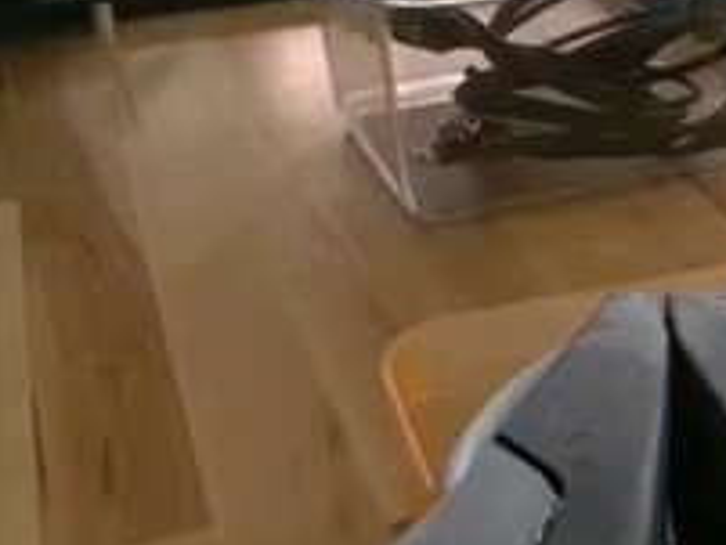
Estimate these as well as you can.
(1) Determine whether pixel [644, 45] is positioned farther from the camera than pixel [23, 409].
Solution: Yes
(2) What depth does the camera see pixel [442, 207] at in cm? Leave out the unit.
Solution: 48.6
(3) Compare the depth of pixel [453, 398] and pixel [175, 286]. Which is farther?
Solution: pixel [175, 286]
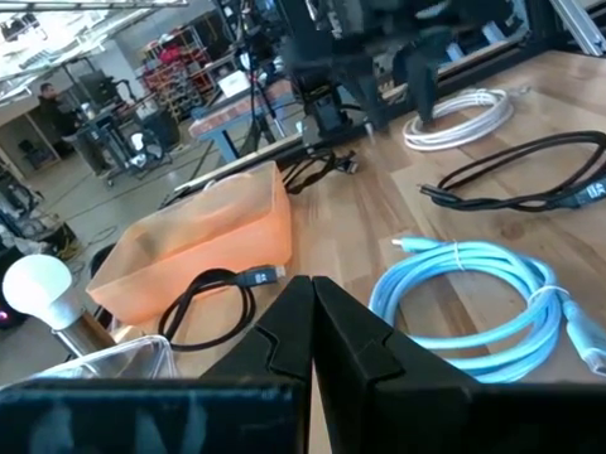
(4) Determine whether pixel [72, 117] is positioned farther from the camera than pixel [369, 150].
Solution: Yes
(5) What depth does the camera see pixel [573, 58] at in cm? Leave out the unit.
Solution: 61.9
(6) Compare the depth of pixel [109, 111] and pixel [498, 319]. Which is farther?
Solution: pixel [109, 111]
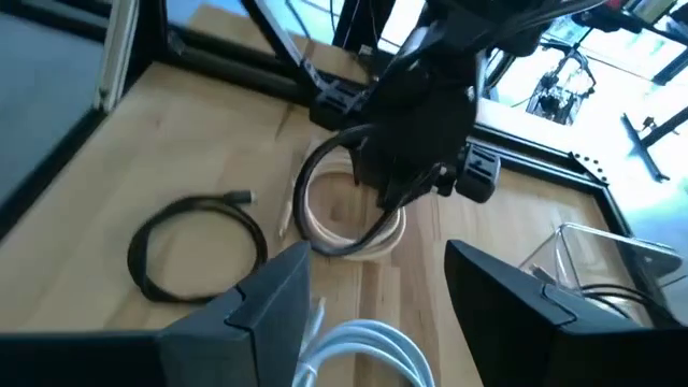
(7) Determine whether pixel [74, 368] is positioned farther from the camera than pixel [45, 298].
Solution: No
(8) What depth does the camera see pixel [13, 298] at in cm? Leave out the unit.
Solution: 26.9
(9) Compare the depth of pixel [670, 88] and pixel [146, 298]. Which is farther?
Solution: pixel [670, 88]
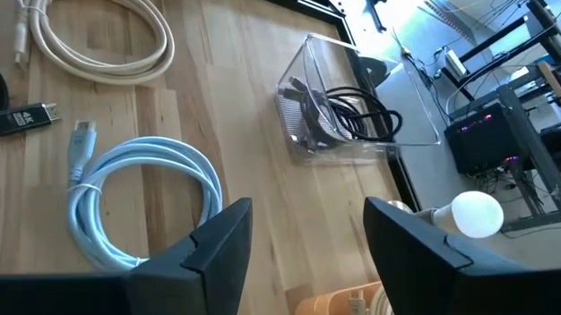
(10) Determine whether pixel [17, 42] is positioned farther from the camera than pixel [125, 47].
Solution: No
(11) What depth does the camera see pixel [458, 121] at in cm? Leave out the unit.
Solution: 279.6
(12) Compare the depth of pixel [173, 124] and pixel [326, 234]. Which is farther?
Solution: pixel [326, 234]
